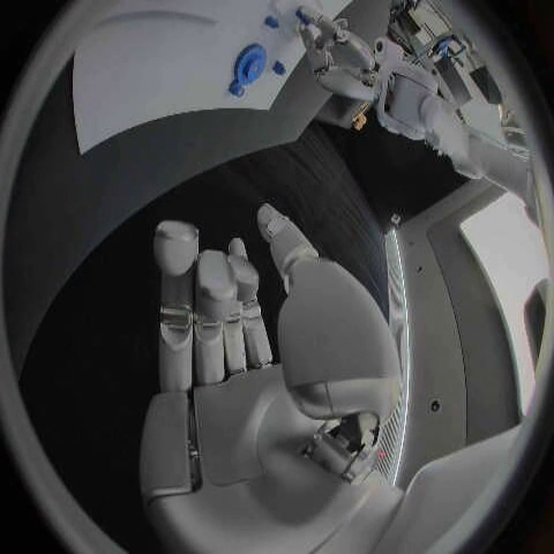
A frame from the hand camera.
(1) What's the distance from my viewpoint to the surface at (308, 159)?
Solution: Somewhere near 161 centimetres.
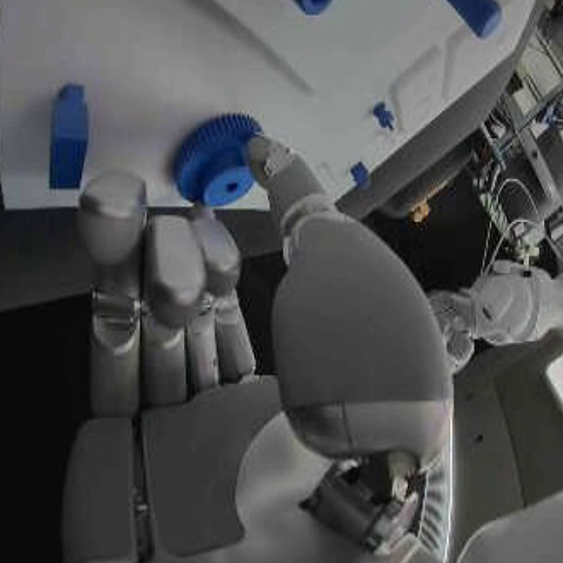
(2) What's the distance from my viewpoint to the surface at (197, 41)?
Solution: Somewhere near 6 centimetres.
